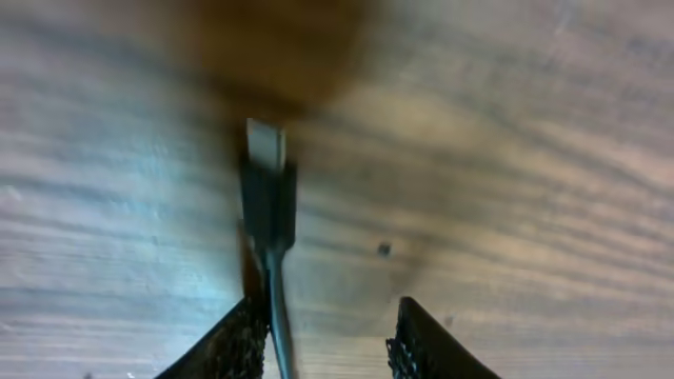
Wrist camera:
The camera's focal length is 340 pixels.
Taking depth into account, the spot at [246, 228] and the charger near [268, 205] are 0.01 metres apart.
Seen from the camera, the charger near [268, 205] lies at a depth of 0.07 metres.
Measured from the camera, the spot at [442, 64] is 0.06 metres away.
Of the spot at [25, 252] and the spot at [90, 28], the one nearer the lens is the spot at [90, 28].
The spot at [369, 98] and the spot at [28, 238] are 0.07 metres apart.
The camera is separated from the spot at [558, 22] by 0.06 metres.
